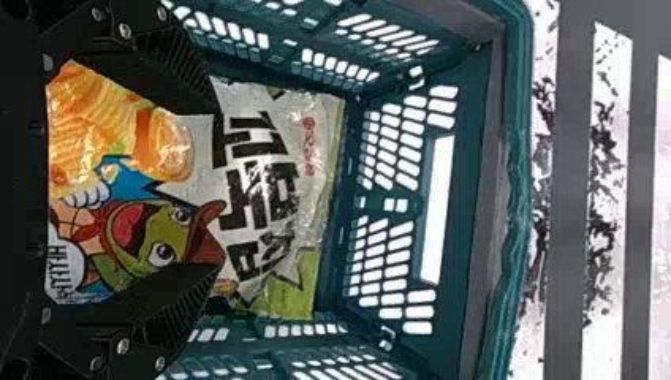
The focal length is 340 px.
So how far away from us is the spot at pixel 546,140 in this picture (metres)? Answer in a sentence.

The camera is separated from the spot at pixel 546,140 by 1.654 metres.

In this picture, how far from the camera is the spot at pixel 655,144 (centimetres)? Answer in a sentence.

In this image, the depth of the spot at pixel 655,144 is roughly 216.1 centimetres.

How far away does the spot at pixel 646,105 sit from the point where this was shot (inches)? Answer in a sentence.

The spot at pixel 646,105 lies at roughly 82.8 inches from the camera.

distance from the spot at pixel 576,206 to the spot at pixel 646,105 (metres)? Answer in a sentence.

The segment joining the spot at pixel 576,206 and the spot at pixel 646,105 has a length of 0.963 metres.

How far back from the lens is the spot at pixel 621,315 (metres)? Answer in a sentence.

The spot at pixel 621,315 appears at a camera distance of 1.979 metres.

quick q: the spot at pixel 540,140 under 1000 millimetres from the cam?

no

